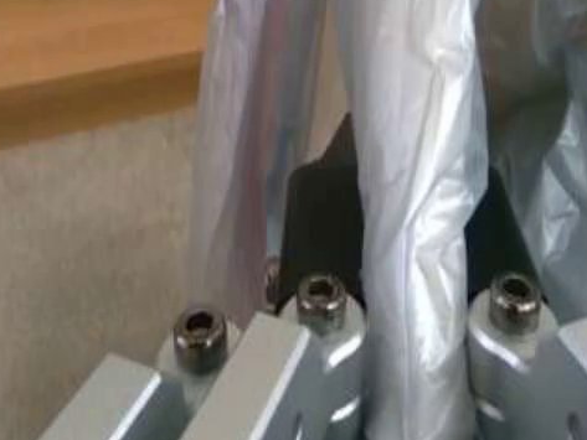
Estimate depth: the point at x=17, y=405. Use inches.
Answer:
15.8 in.
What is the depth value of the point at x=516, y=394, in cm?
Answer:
9.1 cm.
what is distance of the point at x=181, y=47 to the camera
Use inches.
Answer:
16.8 in.
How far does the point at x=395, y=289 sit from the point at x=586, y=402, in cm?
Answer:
3.0 cm.
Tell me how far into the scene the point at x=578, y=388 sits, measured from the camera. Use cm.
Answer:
7.8 cm.
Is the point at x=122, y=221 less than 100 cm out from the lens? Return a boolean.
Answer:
True
